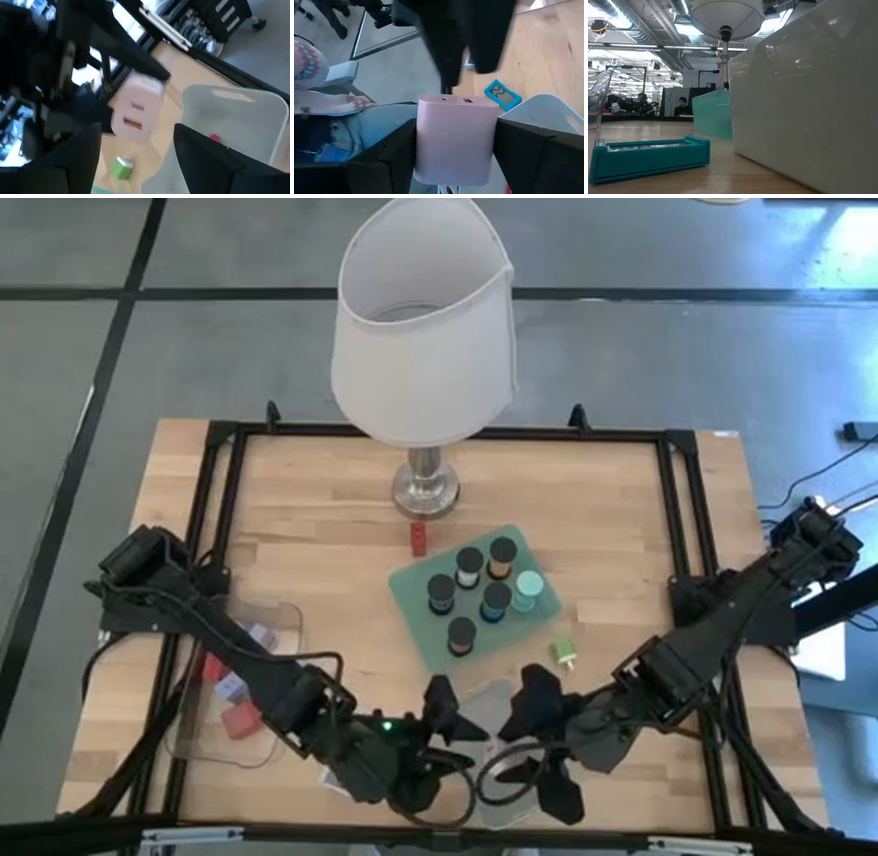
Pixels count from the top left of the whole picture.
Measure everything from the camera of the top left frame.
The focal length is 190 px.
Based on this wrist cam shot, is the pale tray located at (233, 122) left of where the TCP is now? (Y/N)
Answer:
N
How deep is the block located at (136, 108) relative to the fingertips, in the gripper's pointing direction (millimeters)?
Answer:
10 mm or so.
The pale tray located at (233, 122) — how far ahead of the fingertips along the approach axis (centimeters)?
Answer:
Looks like 17.3 cm.
